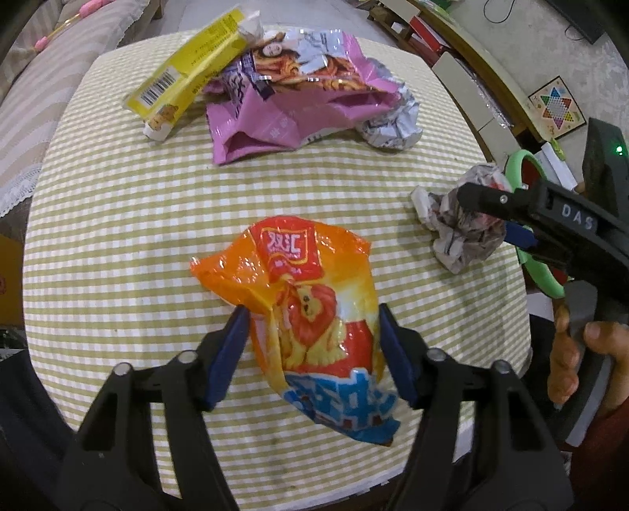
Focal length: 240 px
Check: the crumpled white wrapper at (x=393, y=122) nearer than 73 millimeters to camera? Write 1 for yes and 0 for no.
0
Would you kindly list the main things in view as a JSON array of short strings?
["orange bag with a lion picture", "purple-pink snack packet", "yellow tube or packet with a barcode", "crumpled silver wrapper", "crumpled printed paper or wrapper", "checked tablecloth", "black gripper jaws", "black handheld device", "hand"]
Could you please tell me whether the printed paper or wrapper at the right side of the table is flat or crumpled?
It is crumpled into a loose ball.
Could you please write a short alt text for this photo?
Gripper reaching toward packets on a checked tablecloth
